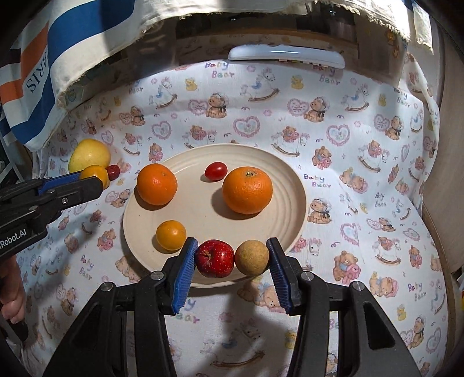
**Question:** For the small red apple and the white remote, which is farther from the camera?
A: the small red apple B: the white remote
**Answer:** B

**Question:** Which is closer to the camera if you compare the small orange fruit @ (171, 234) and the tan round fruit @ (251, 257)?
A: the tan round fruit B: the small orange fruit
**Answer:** A

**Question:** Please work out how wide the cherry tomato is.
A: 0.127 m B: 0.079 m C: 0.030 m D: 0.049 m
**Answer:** C

